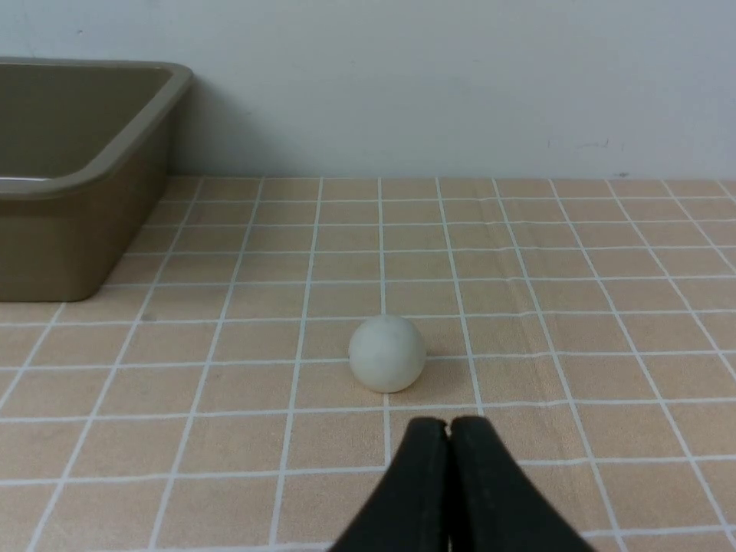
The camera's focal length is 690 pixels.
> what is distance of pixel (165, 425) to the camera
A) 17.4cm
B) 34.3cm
B
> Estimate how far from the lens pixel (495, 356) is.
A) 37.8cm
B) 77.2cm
A
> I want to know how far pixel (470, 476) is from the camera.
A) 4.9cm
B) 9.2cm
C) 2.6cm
B
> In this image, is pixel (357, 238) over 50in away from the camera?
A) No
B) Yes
A
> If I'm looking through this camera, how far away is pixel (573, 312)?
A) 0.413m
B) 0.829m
A
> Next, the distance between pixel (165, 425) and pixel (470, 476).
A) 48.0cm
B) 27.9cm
B
